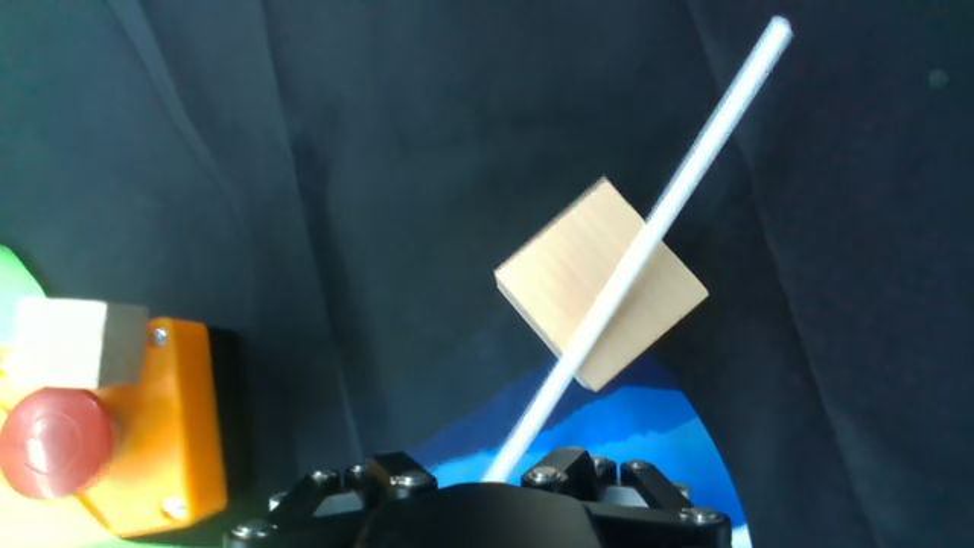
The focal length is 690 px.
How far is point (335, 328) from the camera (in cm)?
32.3
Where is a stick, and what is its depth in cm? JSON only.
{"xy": [655, 242], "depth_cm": 26.6}
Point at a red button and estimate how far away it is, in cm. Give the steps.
Pixel: (99, 419)
Endpoints: (57, 388), (57, 497)
Span in the image = 497 - 388 = 109 px
Physical span: about 3.6 cm
Depth = focal length * physical span / span in the image = 690 * 3.6 / 109 = 22.8 cm
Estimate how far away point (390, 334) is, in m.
0.322
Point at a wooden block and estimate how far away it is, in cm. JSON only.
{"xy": [586, 274], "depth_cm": 26.7}
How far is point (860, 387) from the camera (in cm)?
31.3
